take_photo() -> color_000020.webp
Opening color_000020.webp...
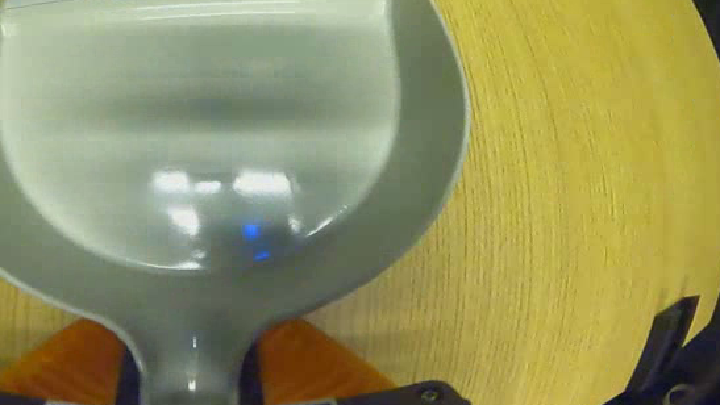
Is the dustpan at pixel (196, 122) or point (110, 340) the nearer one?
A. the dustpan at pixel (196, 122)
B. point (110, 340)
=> B.
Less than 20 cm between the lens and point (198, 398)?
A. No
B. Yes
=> B.
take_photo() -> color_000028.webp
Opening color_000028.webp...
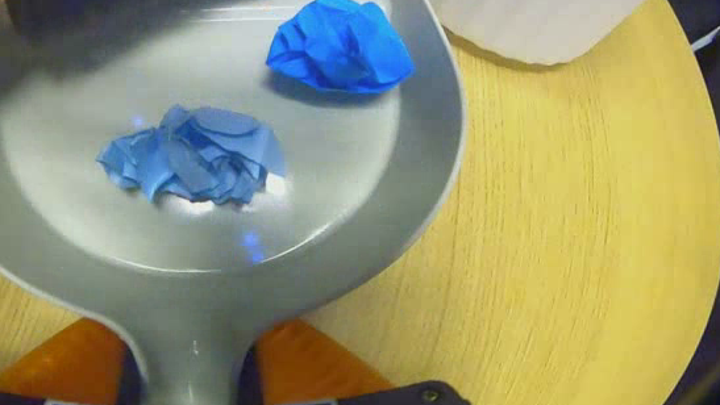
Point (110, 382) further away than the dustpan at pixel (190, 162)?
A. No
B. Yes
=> A.
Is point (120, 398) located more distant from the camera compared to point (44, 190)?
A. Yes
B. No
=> B.
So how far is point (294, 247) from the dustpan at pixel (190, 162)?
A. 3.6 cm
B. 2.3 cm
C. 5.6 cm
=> C.
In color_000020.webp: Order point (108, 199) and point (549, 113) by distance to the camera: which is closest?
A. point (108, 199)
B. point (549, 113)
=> A.
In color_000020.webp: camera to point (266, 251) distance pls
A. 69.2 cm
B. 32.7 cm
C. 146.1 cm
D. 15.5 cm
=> D.
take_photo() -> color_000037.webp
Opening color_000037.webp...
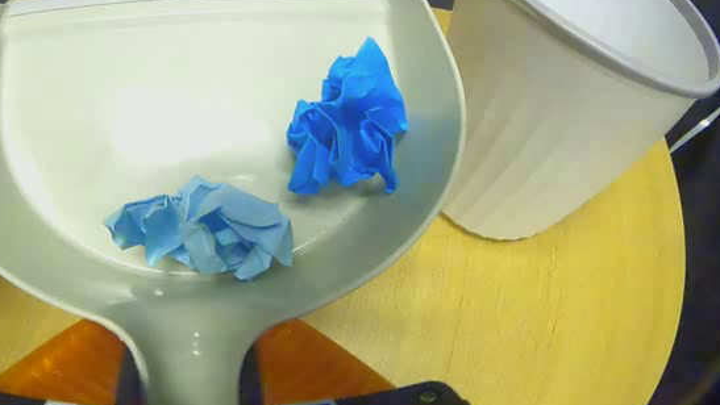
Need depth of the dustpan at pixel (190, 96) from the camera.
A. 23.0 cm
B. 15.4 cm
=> B.
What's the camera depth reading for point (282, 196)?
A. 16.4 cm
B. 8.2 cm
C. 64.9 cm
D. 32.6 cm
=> A.
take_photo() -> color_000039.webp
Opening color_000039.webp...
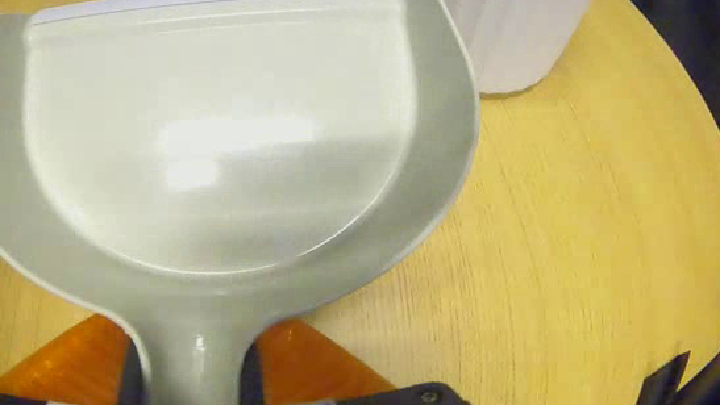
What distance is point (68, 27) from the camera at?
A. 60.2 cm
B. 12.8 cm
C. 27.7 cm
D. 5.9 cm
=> B.
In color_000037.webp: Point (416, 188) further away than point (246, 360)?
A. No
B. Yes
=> B.
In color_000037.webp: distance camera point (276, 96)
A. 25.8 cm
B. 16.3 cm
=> B.
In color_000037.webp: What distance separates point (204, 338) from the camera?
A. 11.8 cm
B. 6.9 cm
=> A.
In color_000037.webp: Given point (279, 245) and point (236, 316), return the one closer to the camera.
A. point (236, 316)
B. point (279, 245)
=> A.
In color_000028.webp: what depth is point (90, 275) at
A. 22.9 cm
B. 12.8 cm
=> B.
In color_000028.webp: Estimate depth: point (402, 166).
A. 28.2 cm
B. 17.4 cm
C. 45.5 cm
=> B.
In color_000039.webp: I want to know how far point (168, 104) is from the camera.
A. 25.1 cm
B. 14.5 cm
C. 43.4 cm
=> B.
